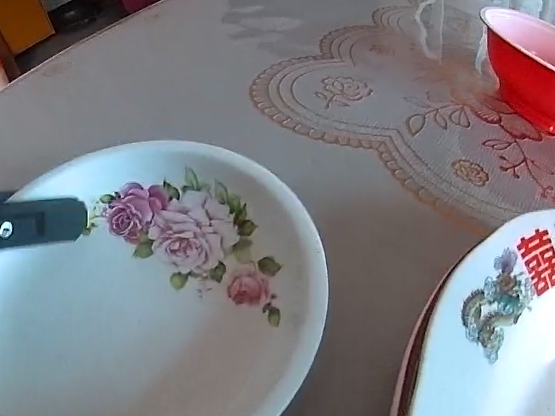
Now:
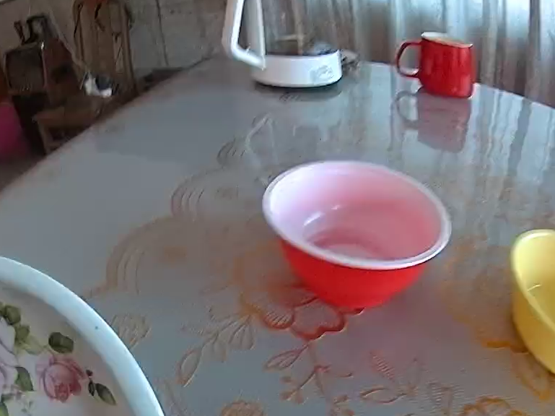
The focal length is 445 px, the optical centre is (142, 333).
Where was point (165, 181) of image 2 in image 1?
[362, 3]
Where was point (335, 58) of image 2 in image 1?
out of view
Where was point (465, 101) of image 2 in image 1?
out of view
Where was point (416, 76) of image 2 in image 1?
out of view
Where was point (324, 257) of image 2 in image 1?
[539, 63]
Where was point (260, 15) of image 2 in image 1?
out of view
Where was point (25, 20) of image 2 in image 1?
out of view
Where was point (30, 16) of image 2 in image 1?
out of view
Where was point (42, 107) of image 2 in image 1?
out of view
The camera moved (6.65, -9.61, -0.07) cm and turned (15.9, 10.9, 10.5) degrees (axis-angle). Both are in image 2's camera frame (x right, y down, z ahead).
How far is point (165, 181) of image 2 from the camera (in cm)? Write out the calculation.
Same point in image 1: (362, 3)
Lens distortion: too large to triangulate
Depth by eye: about 39.3 cm
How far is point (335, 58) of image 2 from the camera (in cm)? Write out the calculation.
Same point in image 1: out of view, so can't triangulate
Depth by eye: about 47.8 cm
